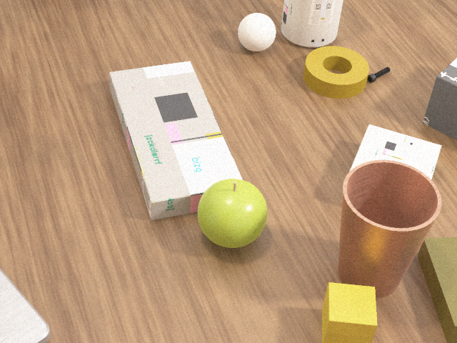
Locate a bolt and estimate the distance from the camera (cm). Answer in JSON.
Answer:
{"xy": [378, 74], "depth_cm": 87.4}

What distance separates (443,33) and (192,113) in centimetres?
35.7

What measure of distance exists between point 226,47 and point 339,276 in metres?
0.339

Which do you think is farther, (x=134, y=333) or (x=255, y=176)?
(x=255, y=176)

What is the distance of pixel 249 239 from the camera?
0.669 meters

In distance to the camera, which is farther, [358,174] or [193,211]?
[193,211]

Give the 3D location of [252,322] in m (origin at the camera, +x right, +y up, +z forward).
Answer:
(0.019, -0.122, 0.639)

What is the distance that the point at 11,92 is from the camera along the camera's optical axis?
0.826 meters

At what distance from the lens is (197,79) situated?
821 millimetres

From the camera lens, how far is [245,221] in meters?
0.658

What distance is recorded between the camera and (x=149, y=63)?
0.876 m

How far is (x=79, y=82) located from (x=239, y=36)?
18.5cm

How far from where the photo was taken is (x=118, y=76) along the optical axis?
81.7 cm

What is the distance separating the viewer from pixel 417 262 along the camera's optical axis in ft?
2.278

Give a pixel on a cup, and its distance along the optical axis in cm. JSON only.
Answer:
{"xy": [387, 206], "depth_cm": 66.5}

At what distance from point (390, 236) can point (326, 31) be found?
368 mm

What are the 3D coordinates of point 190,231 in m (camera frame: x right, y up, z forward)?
(-0.034, -0.054, 0.704)

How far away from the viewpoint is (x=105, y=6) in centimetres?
95.0

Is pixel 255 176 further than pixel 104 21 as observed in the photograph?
No
